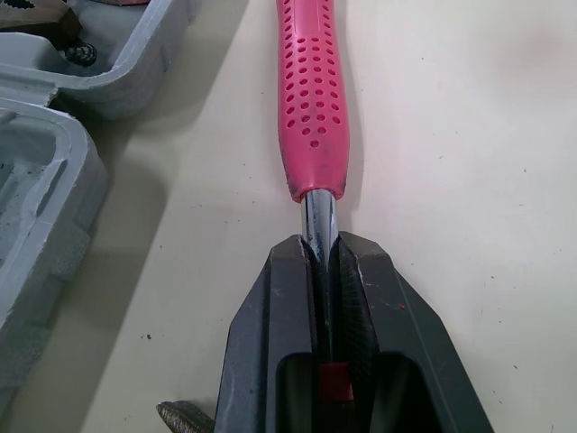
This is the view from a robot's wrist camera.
(1) Guess how far the surface at 231,173 is from the lens.
Solution: Around 10.6 cm.
(2) What depth does the camera see the surface at 126,306 at?
Solution: Around 8.9 cm.
(3) Let me know the depth of the surface at 404,180.
Solution: Around 10.7 cm.
(4) The surface at 179,81 — depth?
Solution: Around 11.7 cm.
(5) So how far away from us is the surface at 518,299 in this picture?
Solution: Around 9.4 cm.
(6) what is distance of the surface at 465,137 to the camera
Solution: Around 11.4 cm.
